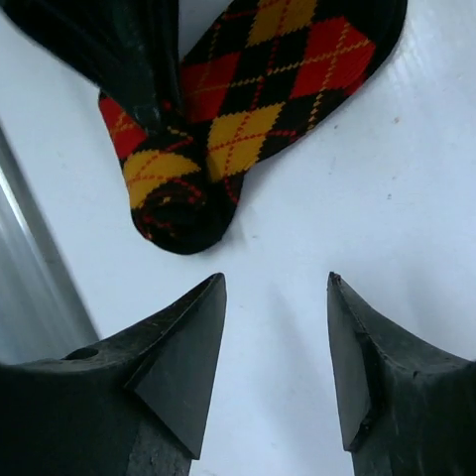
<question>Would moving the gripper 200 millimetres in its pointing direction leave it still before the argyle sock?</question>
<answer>No</answer>
